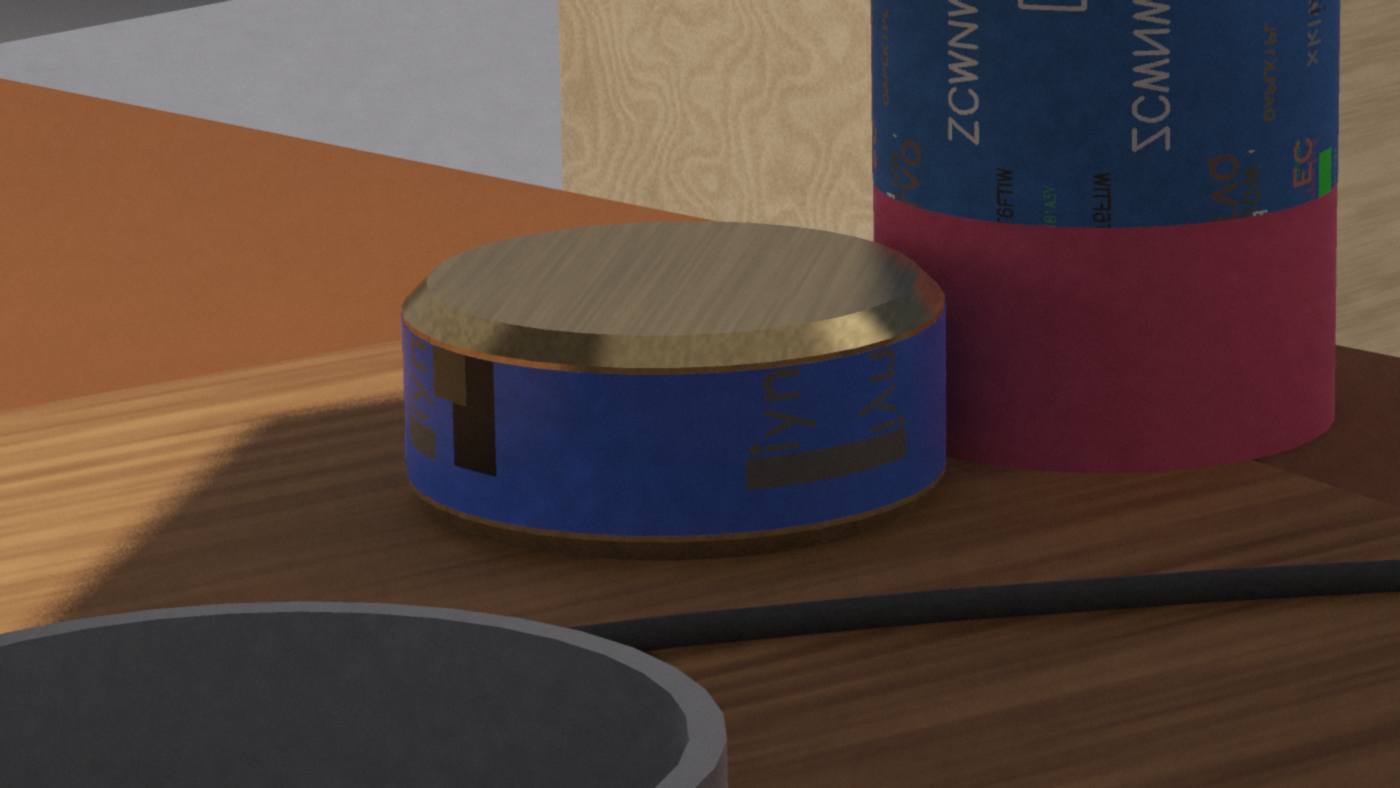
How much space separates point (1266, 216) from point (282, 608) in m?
0.414

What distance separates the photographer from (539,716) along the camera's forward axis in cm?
45.4

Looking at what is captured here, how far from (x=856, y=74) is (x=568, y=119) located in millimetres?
214

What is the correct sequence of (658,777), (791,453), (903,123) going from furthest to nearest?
(903,123) → (791,453) → (658,777)

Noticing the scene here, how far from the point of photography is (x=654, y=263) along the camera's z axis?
848 millimetres

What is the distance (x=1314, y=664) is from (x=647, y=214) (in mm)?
312

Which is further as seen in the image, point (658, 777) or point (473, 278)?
point (473, 278)

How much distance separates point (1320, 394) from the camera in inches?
34.36

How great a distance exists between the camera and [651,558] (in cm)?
81.1

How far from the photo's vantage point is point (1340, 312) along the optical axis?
2.907m

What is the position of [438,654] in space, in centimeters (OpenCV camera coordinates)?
(-2.2, 2.2, 45.8)

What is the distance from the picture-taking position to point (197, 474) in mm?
864

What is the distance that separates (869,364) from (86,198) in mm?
296

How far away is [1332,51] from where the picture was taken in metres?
0.862

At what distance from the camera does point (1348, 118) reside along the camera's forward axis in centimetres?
288.3

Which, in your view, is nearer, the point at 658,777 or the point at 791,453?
the point at 658,777

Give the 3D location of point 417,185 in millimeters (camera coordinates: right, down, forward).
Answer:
(-56, -42, 1073)

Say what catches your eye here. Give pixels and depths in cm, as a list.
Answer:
- can (674, 389): 80.1 cm
